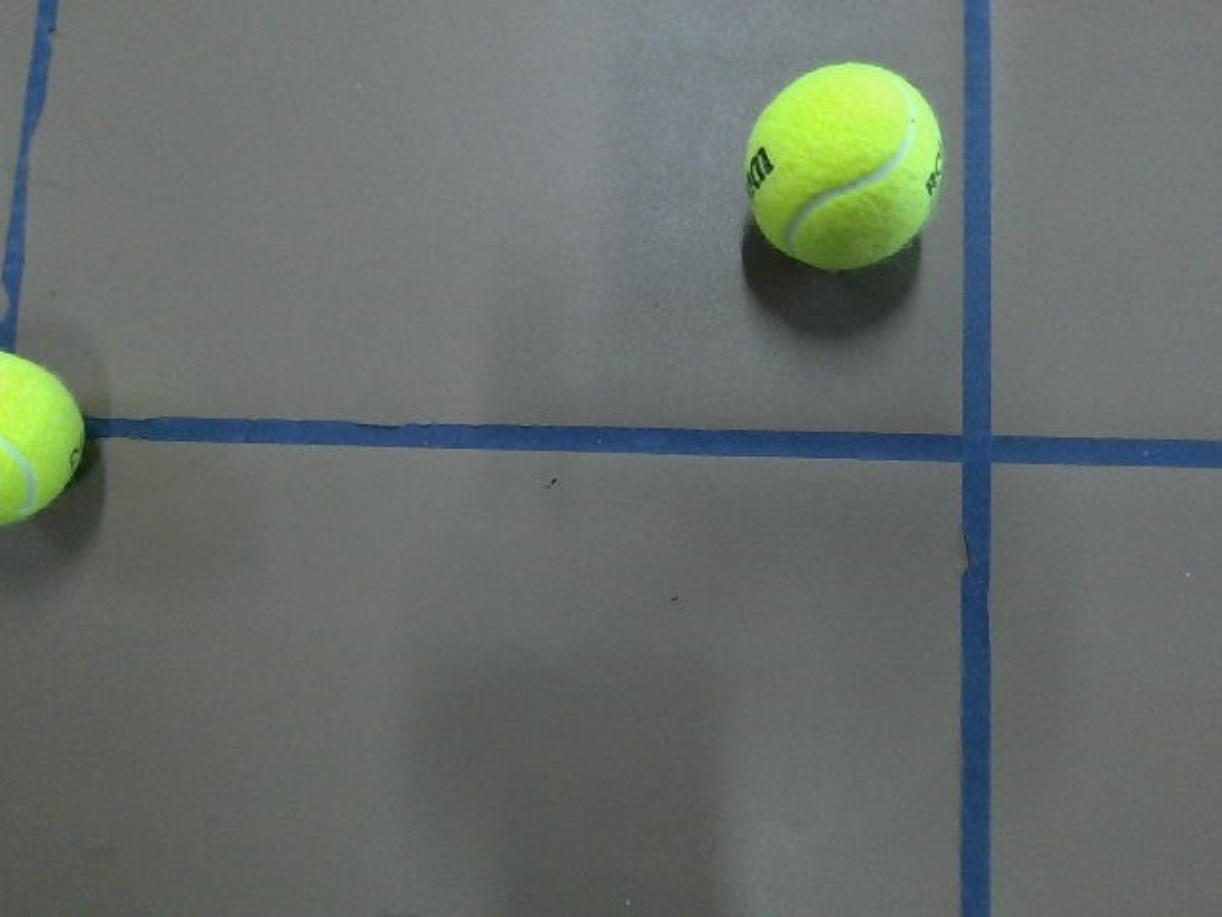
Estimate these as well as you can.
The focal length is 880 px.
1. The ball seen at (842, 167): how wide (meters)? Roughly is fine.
Around 0.06 m across.
